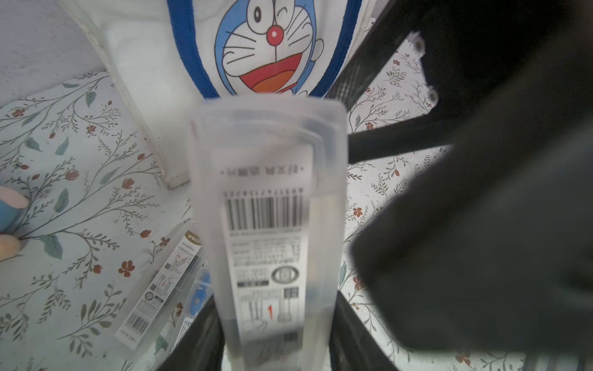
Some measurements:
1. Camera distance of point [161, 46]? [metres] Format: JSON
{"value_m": 0.152}
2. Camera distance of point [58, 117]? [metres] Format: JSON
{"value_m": 0.308}
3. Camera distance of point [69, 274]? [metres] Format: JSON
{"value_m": 0.227}
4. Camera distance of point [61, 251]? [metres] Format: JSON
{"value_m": 0.235}
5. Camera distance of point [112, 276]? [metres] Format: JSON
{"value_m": 0.230}
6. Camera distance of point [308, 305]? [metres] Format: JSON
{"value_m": 0.078}
